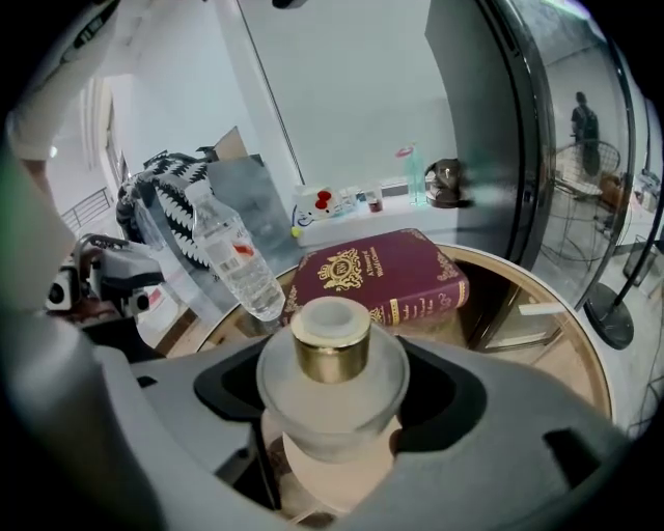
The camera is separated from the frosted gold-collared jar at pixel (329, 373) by 67 millimeters.
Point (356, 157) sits 717 millimeters from the camera.
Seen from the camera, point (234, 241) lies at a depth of 179 millimeters.
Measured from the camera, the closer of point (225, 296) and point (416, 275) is point (416, 275).
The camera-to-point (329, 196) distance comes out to 712 millimeters.
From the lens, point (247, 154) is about 616 millimeters away.
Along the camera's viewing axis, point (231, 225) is 177 millimeters out.
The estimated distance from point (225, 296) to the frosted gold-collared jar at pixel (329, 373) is 510 millimeters.
